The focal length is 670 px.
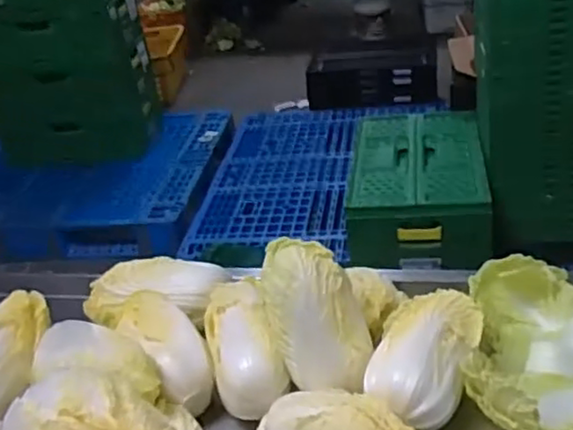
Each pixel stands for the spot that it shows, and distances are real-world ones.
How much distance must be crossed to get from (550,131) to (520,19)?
0.338m

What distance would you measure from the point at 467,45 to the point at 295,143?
2.815ft

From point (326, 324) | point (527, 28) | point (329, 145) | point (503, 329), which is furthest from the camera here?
point (329, 145)

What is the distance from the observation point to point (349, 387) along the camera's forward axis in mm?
677

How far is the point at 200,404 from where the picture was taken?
0.717 m

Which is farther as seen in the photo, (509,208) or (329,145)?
(329,145)

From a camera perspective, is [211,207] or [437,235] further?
[211,207]

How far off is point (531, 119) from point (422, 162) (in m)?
0.382

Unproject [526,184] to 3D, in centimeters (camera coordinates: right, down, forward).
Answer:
(72.2, -9.1, 198.1)

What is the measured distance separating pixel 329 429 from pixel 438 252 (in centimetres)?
136.4

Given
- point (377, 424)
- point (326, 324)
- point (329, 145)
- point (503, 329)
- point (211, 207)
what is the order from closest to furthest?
point (377, 424) → point (326, 324) → point (503, 329) → point (211, 207) → point (329, 145)

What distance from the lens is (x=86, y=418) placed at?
553 millimetres

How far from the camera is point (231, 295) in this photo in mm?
784

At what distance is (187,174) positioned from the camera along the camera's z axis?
109.42 inches

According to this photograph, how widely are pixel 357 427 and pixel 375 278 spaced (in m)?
0.218

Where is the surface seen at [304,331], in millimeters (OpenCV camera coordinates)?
(18, 117, 670)

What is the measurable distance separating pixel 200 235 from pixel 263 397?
169.3 centimetres

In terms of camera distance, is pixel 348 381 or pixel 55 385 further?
pixel 348 381

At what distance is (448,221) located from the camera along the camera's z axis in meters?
1.852

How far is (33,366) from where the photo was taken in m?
0.754

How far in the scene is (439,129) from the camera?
228.3cm

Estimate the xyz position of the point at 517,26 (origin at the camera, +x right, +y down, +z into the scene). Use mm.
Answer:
(612, -497, 1739)

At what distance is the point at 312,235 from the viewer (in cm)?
226.3
